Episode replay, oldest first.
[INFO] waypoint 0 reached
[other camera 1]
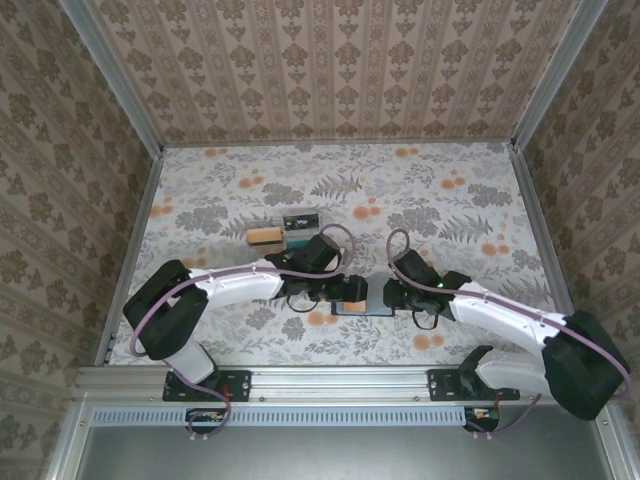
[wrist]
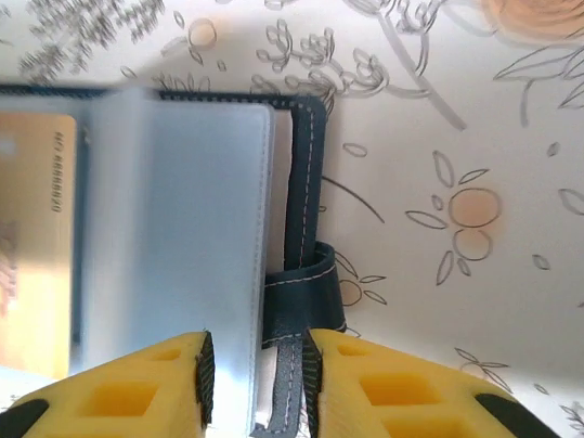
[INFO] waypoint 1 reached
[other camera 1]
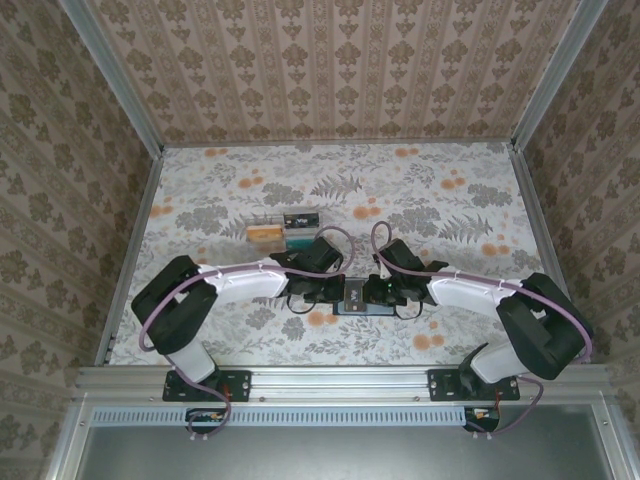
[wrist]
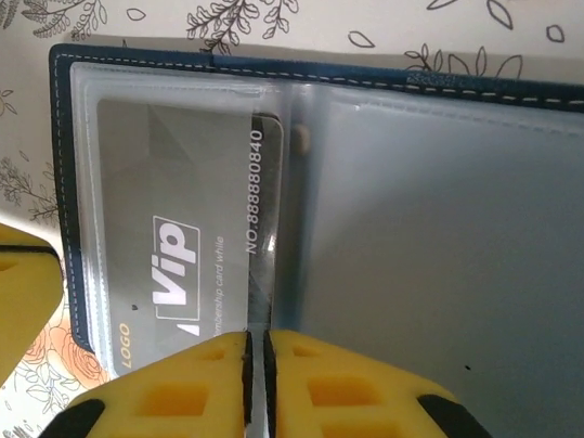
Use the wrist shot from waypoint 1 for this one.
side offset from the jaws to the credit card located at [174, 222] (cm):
left: 2.0
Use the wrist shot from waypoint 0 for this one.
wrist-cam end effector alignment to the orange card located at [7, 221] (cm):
left: 8.2; up: 0.3
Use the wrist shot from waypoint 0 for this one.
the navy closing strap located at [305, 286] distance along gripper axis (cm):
2.4
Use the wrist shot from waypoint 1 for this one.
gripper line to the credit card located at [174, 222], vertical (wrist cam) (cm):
up: 2.0
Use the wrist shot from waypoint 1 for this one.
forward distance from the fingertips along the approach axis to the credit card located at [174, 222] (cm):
2.1
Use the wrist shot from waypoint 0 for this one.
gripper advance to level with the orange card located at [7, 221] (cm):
5.2
